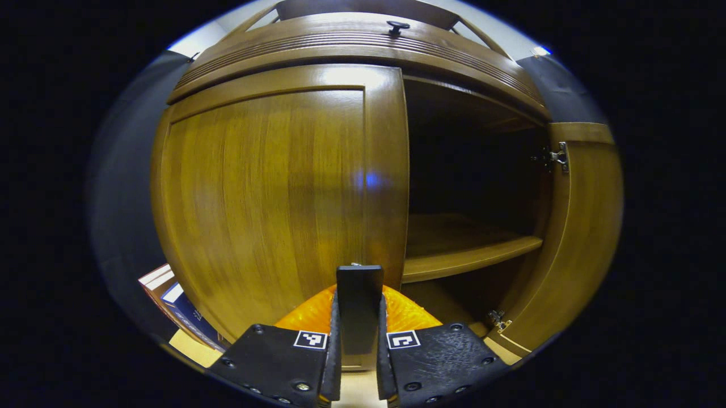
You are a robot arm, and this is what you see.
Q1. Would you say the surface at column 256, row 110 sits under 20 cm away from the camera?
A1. yes

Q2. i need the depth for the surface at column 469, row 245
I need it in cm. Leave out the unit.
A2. 21.3

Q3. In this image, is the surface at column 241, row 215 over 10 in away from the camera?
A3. no

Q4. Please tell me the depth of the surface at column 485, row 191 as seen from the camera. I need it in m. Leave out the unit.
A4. 0.352

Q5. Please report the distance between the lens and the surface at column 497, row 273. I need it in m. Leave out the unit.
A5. 0.300

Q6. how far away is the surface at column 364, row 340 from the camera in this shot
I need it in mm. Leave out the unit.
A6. 112

